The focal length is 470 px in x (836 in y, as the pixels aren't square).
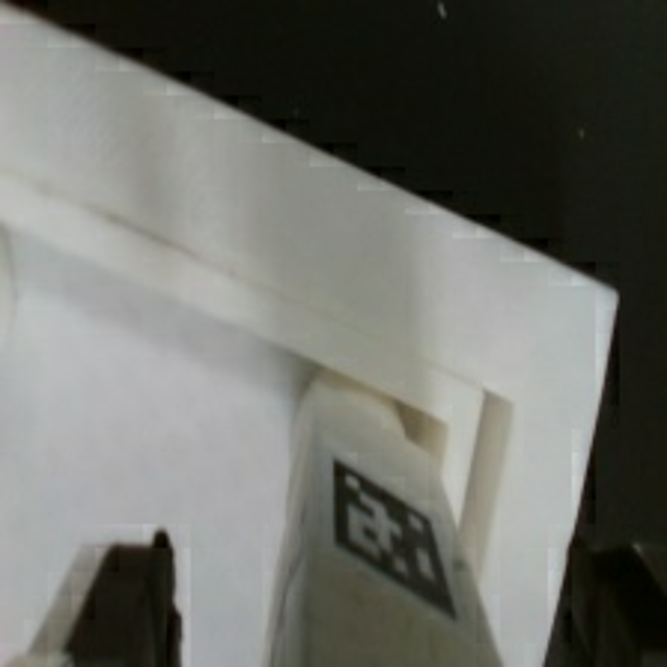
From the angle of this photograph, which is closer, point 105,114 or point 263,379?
point 105,114

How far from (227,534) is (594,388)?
10.1 centimetres

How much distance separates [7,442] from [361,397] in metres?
0.103

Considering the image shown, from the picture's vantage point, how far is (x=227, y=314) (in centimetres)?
10.6

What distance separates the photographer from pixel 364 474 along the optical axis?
9.1cm

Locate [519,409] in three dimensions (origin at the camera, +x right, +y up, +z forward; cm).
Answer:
(4.3, -1.1, 11.1)

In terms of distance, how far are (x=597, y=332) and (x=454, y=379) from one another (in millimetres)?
34

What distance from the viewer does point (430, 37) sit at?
128mm

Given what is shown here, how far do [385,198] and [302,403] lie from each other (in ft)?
0.141

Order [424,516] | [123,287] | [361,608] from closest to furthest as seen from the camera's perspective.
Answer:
[361,608]
[424,516]
[123,287]

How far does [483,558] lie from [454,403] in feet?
0.076

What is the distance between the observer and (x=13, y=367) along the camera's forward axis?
133 millimetres

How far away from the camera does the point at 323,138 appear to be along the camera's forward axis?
0.426 ft

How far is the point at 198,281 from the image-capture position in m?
0.105

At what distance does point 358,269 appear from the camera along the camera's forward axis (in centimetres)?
10.6

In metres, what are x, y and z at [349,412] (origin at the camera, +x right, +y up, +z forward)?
(0.003, -0.011, 0.111)

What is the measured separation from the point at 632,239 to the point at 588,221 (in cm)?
1.4

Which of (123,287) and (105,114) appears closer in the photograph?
(105,114)

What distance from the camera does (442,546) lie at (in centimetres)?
8.4

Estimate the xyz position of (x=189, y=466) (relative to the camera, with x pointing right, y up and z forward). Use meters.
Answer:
(-0.043, -0.022, 0.137)

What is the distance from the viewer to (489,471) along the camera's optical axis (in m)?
0.112

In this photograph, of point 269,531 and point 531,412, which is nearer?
point 531,412

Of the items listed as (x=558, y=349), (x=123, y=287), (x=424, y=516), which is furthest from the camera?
(x=123, y=287)
